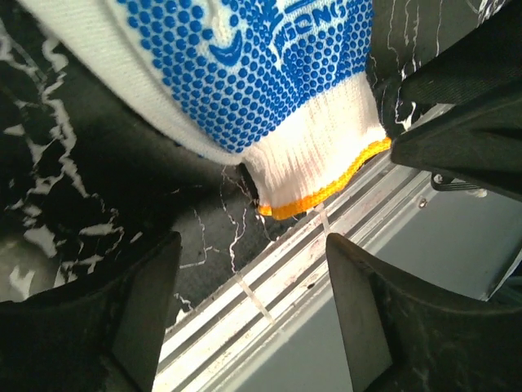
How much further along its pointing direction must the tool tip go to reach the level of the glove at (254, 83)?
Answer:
I'd say 1.0 inches.
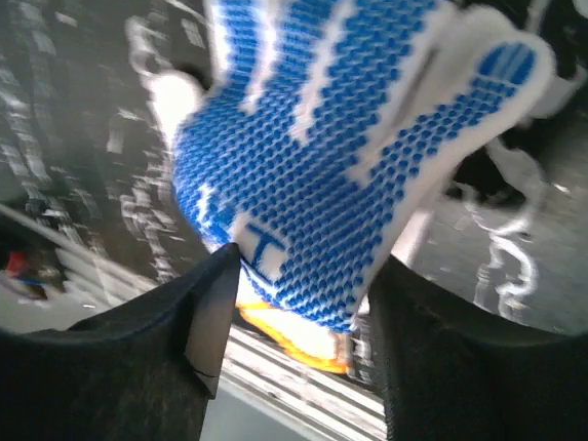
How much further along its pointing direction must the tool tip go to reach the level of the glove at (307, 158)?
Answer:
I'd say 0.4 inches.
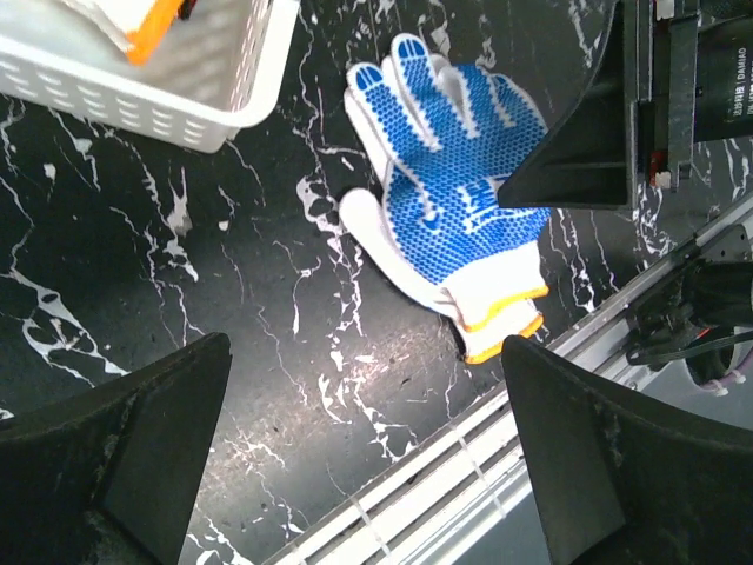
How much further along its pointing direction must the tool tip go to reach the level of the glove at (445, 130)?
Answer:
I'd say 7.7 inches.
